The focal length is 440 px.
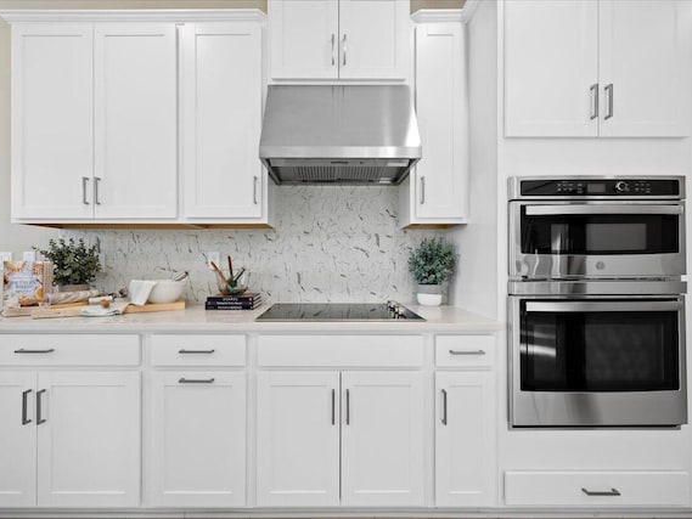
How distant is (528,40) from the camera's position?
75.5 inches

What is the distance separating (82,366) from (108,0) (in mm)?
2150

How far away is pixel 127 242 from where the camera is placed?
260 cm

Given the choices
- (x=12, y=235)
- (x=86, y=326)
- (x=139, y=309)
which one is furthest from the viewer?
(x=12, y=235)

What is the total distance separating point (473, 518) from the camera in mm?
1975

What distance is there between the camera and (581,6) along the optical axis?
6.30ft

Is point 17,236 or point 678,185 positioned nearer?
point 678,185

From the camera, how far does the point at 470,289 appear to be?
2.30 m

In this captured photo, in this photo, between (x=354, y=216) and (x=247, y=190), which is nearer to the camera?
(x=247, y=190)

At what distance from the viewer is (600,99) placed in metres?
1.93

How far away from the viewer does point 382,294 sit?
2664 millimetres

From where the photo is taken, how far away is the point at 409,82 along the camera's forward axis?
224 cm

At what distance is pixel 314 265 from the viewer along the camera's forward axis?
8.69 feet

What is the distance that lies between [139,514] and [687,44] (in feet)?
10.2

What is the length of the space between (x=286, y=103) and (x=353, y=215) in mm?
791

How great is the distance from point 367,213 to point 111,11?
5.49ft

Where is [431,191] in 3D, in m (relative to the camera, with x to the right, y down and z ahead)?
(0.43, -0.35, 2.28)

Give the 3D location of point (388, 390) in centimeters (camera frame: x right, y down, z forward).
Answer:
(18, 56, 189)

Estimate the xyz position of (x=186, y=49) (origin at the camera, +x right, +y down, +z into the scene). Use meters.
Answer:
(-0.80, -1.06, 2.19)

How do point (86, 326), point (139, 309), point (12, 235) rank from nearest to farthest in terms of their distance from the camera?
point (86, 326) < point (139, 309) < point (12, 235)

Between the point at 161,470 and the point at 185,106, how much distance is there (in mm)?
1704

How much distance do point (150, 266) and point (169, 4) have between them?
5.13 feet

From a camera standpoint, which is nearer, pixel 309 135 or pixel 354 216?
pixel 309 135
